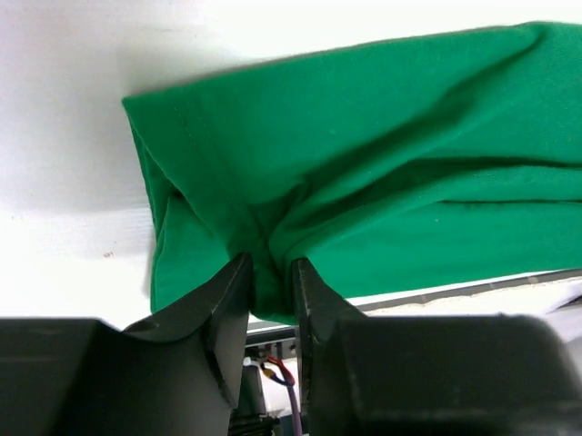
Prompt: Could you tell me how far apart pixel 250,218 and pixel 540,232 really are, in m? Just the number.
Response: 0.246

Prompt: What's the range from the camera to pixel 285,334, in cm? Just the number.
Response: 35.5

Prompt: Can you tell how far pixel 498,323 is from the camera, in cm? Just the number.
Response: 3.4

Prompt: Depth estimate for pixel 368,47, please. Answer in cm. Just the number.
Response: 12.2

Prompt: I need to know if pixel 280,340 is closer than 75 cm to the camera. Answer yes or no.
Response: yes

